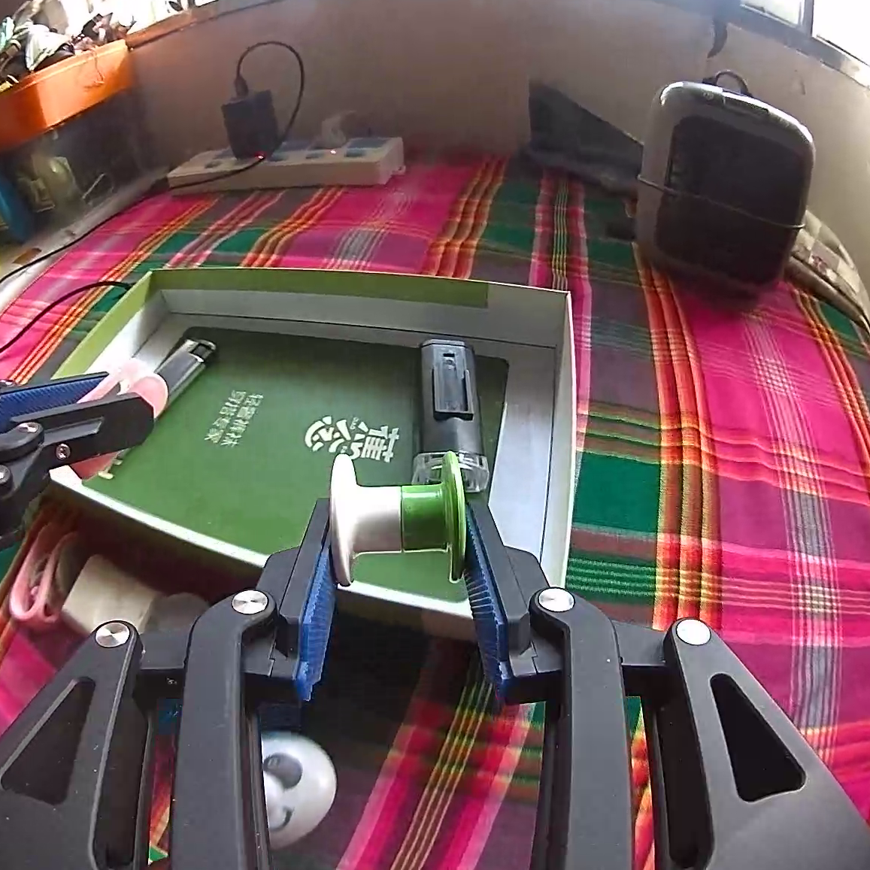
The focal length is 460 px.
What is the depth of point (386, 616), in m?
0.129
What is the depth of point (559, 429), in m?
0.176
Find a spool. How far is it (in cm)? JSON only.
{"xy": [368, 518], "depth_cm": 10.9}
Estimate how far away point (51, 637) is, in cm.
13.6
